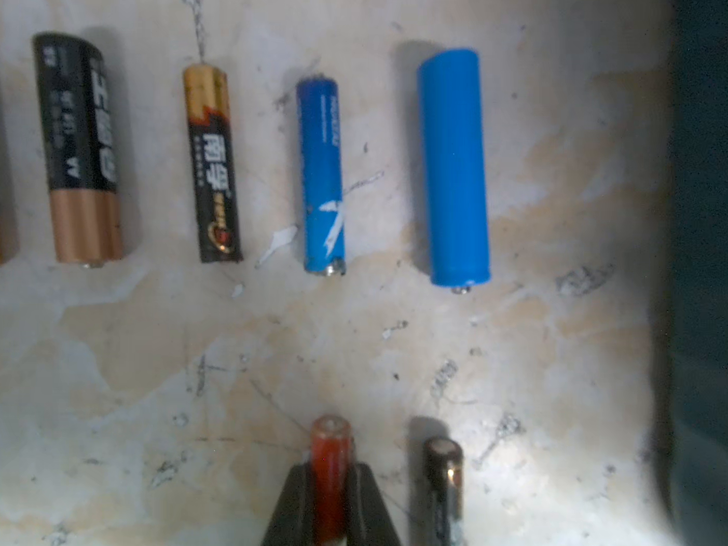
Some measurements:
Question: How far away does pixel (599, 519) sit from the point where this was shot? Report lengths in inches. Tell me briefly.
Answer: Around 3.9 inches.

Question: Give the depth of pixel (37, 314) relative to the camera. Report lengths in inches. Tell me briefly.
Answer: 3.5 inches from the camera.

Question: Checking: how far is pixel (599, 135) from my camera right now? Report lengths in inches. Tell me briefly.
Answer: Around 3.7 inches.

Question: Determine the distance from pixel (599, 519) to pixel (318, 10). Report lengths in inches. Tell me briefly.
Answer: Straight line: 5.8 inches.

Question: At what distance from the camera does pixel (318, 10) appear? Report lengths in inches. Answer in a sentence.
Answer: The camera is 3.5 inches from pixel (318, 10).

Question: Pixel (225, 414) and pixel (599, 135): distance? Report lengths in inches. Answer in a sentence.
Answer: My estimate is 4.7 inches.

